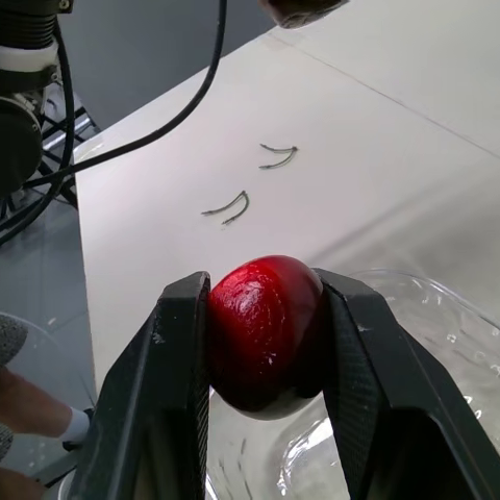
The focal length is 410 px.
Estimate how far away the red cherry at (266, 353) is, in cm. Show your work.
Physical size ≈ 3.3 cm
Opposite edges: (262, 419), (272, 257)
Size in the image = √((272 − 262)² + (419 − 257)²) = 162 px
Distance = focal length × physical size ÷ size in the image = 410 × 3.3 ÷ 162 = 8.4 cm
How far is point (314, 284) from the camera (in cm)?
8.3
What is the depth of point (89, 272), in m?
0.472
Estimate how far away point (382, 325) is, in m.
0.068
